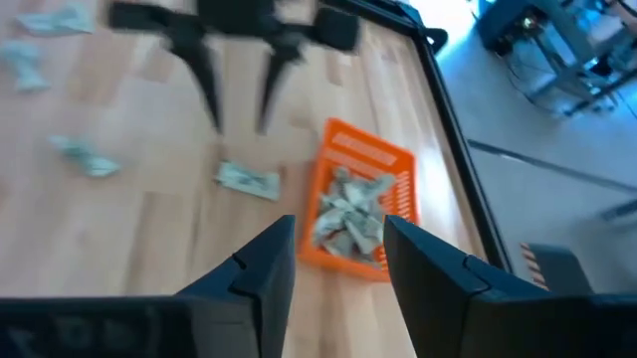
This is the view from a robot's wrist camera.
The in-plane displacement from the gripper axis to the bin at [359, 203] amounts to 0.03 m to the right and 0.09 m down.
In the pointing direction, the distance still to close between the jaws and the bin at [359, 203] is 0.21 m.
